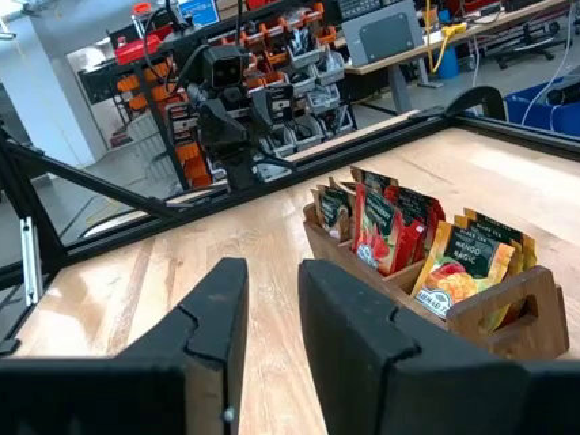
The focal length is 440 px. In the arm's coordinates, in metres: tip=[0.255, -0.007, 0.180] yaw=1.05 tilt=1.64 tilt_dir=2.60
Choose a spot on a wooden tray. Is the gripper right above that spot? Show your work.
Wooden tray: pixel (530, 339)
Spot straight below the gripper: below the image
Gap right in the image: about 0.123 m
Gap up in the image: about 0.129 m
Image right, in the arm's axes = (cos(yaw), sin(yaw)) = (cos(1.05), sin(1.05)) = (0.498, 0.867)
Image up, in the arm's axes = (-sin(yaw), cos(yaw)) = (-0.867, 0.498)
Move = gap right * image right + gap up * image up = 0.123 * (0.498, 0.867) + 0.129 * (-0.867, 0.498) = (-0.051, 0.171) m
Goal = tip + move = (0.255, -0.007) + (-0.051, 0.171) = (0.204, 0.164) m
Distance to move = sqrt((-0.051)^2 + 0.171^2) = 0.178 m
Lined up (within 0.02 m)? 0.178 >= 0.02, so no
